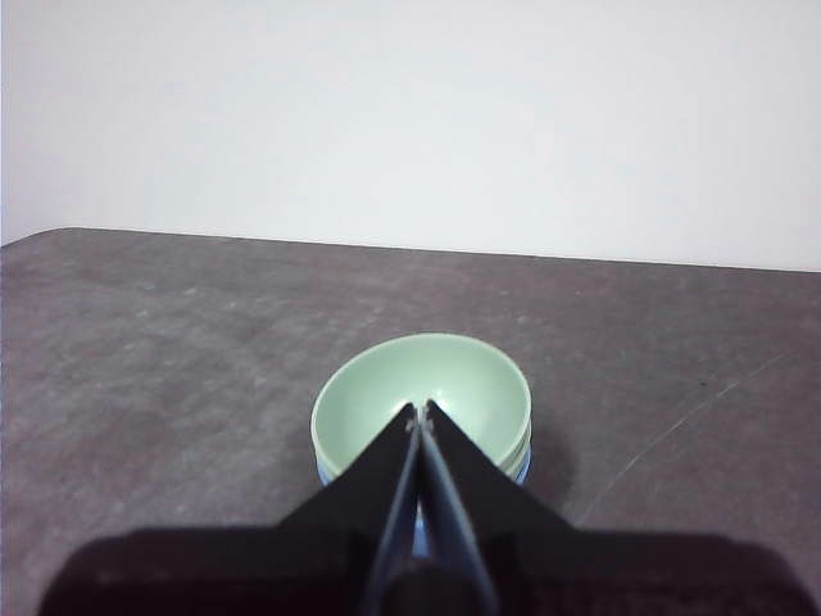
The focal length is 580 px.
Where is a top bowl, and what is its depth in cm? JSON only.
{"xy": [463, 372], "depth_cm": 40.3}
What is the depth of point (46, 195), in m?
0.979
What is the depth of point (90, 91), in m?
0.866
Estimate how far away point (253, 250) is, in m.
0.862
